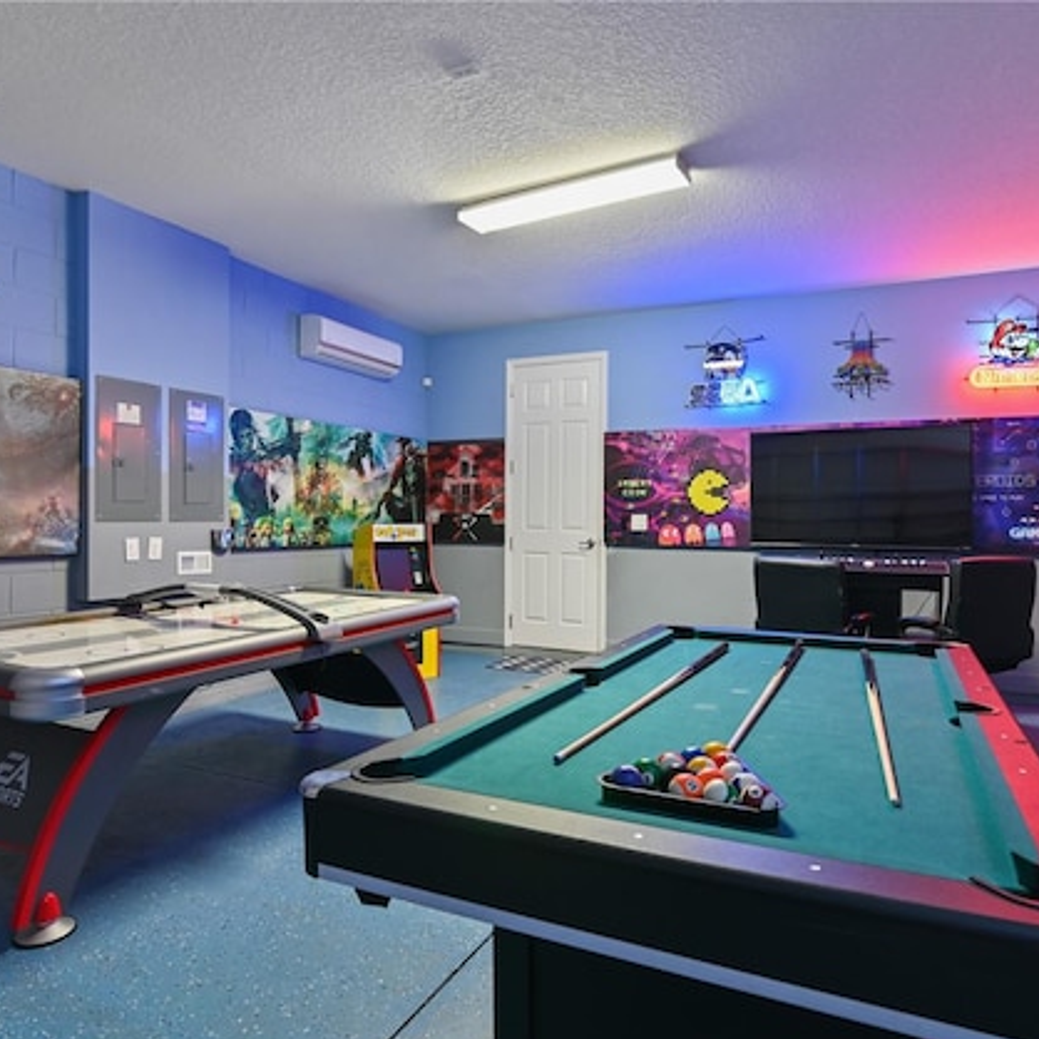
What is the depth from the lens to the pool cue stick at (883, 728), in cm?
165.8
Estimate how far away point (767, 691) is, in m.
1.936
